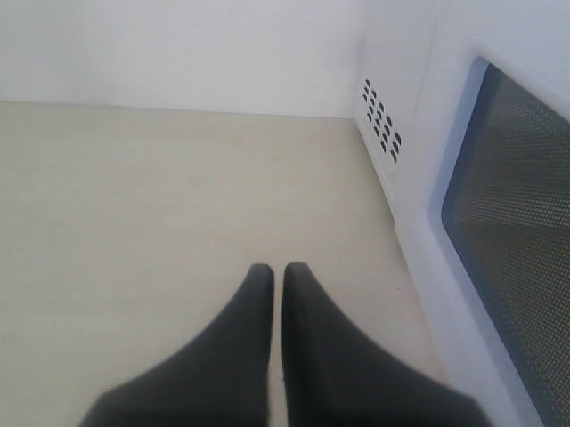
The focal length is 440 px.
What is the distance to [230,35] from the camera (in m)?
0.543

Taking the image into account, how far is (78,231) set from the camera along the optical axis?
0.412 m

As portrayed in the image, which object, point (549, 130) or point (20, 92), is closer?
point (549, 130)

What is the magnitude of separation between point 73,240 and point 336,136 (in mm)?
351

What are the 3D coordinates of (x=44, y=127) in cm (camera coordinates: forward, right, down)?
(58.1, -31.4, -8.7)

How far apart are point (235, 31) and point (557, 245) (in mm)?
442

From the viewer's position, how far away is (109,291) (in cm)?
35.3

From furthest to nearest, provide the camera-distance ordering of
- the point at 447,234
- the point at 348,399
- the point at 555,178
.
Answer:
the point at 447,234 → the point at 555,178 → the point at 348,399

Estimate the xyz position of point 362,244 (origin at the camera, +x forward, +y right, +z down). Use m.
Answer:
(0.413, 0.075, 0.048)

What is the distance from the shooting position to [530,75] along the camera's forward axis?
212 mm

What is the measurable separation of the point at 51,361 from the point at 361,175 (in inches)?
14.07

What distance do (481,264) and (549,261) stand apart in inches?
2.49

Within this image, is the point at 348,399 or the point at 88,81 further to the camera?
the point at 88,81

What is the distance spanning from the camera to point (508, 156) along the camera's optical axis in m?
0.249

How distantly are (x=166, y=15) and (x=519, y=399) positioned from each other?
1.672 feet

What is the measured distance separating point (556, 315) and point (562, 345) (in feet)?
0.045

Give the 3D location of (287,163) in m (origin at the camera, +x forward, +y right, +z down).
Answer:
(0.535, 0.005, -0.037)

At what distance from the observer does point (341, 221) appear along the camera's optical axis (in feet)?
1.450

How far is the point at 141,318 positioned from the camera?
0.331 m

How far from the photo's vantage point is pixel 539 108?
0.216m

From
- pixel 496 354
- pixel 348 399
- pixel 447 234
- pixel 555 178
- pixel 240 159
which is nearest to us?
pixel 348 399

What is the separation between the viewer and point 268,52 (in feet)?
1.832

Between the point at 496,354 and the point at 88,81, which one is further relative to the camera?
the point at 88,81
